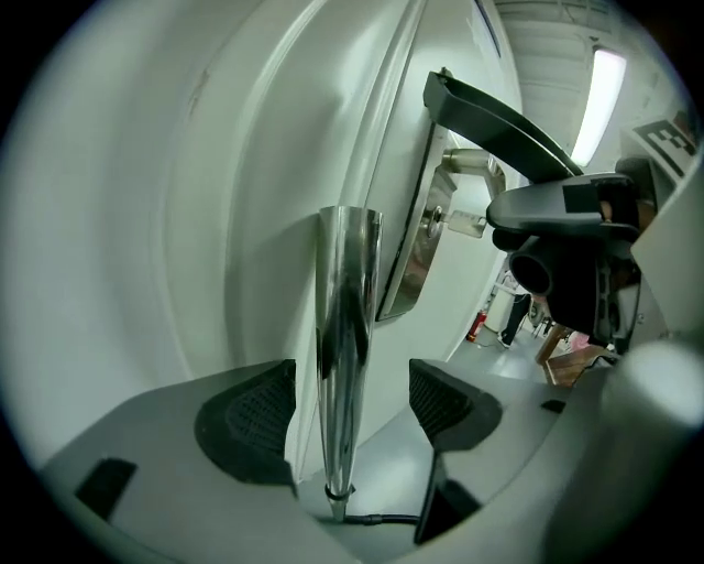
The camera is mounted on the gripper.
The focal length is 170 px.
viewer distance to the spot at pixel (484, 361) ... 64.9 in
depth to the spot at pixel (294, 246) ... 3.4 in
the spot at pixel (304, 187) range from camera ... 3.0 in
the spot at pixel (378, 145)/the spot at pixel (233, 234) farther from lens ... The spot at pixel (378, 145)
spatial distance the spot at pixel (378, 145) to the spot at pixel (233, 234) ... 4.5 in
